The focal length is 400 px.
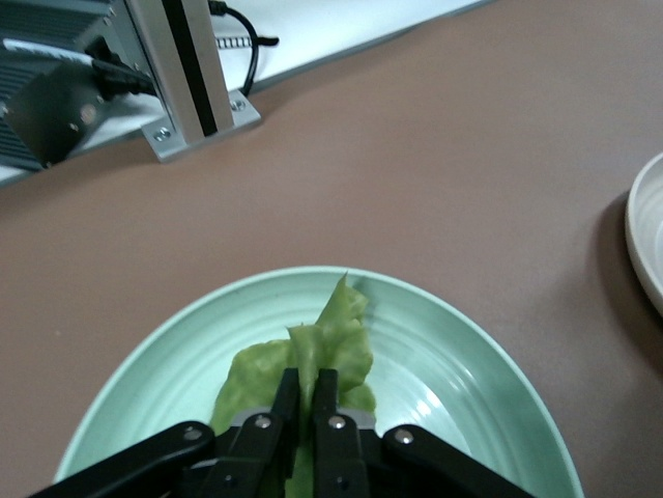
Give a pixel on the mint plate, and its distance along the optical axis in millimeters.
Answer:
(466, 353), 188 millimeters

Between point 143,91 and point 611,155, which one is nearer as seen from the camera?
point 611,155

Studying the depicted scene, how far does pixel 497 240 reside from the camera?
0.248m

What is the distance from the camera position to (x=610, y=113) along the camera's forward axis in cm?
31.7

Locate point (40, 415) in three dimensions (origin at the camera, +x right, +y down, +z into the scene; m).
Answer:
(-0.140, 0.077, 0.189)

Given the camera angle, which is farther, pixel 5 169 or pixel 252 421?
pixel 5 169

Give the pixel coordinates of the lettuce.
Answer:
(338,331)

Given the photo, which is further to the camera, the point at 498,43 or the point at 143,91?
the point at 498,43

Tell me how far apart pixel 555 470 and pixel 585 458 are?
0.123 ft

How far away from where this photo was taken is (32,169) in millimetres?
278

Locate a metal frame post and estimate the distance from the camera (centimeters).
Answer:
[192,74], 24.5 centimeters

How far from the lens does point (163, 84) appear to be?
0.241 meters

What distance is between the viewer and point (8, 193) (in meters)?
0.264

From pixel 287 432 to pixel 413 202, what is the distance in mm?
179

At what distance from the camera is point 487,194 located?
26.8 cm

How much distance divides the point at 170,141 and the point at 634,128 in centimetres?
34.8

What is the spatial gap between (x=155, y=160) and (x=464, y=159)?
219 millimetres

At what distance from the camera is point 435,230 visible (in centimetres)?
25.1

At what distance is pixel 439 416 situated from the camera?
0.185 meters

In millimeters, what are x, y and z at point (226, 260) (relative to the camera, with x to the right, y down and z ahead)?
(-64, 4, 237)
